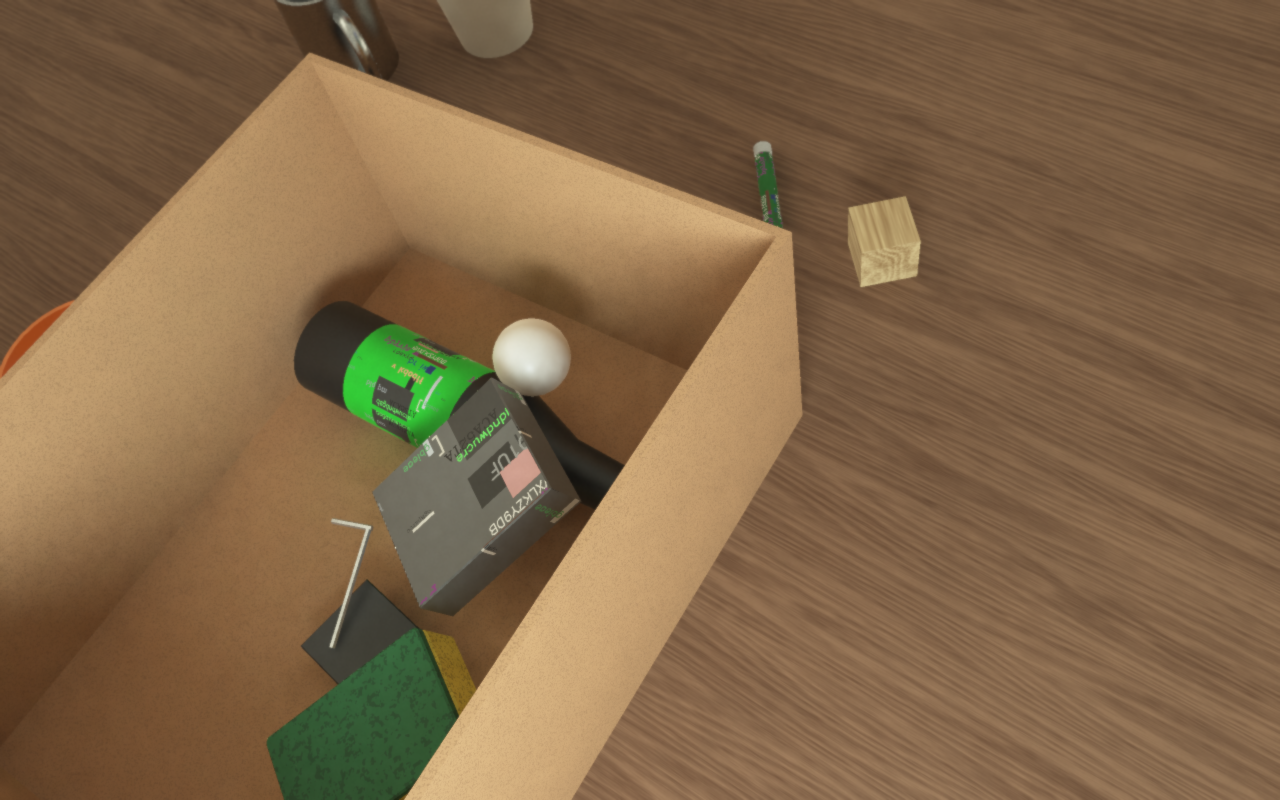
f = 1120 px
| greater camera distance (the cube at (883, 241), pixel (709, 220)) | The cube at (883, 241). |
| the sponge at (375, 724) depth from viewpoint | 0.532 m. |
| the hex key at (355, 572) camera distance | 0.605 m. |
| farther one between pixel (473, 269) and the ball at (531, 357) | Pixel (473, 269). |
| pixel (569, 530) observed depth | 0.633 m. |
